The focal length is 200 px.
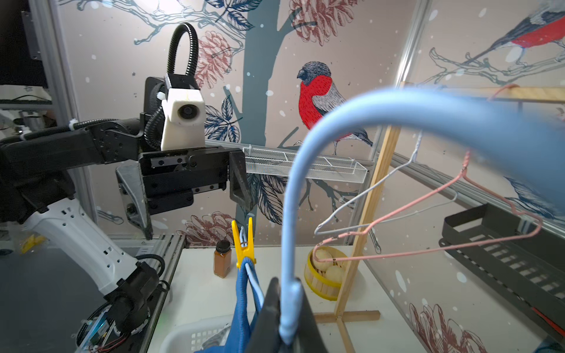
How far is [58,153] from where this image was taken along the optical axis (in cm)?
31.5

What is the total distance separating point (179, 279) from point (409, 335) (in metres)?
0.700

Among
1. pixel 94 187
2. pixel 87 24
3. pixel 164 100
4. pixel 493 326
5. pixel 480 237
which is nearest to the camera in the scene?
pixel 164 100

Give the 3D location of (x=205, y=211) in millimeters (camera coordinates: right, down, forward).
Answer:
(-302, 135, 771)

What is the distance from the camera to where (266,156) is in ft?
2.283

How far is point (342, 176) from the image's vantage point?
744 millimetres

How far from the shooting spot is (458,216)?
0.420 metres

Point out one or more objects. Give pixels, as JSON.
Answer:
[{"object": "yellow clothespin", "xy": [245, 254]}, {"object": "hanger", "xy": [397, 110]}]

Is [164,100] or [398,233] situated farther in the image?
[398,233]

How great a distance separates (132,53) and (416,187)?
0.946 m

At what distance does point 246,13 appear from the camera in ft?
1.892

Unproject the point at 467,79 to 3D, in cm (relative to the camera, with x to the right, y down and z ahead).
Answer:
(49.6, -23.9, 53.2)

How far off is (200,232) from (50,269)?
0.408 m

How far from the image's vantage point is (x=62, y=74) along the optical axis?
52.6 centimetres

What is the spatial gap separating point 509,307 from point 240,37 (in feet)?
3.046

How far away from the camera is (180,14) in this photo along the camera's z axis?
546 millimetres

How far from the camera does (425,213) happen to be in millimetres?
635

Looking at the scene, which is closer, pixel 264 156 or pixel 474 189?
pixel 474 189
